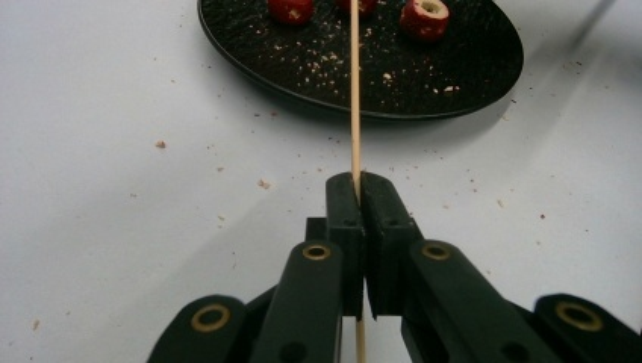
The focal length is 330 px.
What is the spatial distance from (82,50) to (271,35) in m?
0.111

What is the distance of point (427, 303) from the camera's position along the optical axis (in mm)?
60

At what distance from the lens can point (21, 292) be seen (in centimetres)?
11.5

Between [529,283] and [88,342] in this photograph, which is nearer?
[88,342]

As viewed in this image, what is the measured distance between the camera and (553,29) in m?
0.279

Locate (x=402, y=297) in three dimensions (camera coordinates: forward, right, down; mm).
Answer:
(76, 19, 27)

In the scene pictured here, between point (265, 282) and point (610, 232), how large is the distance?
0.169 meters

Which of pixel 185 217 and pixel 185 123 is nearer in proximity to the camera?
pixel 185 217

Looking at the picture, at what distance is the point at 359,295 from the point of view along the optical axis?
3.13 inches

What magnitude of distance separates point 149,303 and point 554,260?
17.1cm

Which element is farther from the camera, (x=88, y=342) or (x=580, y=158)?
(x=580, y=158)

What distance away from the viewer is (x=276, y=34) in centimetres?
20.4

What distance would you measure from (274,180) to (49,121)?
11.4 cm

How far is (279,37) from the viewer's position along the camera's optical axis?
20.3cm

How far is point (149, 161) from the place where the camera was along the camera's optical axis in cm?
15.3

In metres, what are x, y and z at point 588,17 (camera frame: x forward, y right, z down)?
(0.301, 0.246, -0.152)

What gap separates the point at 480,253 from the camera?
0.146 meters

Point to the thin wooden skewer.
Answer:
(353, 97)
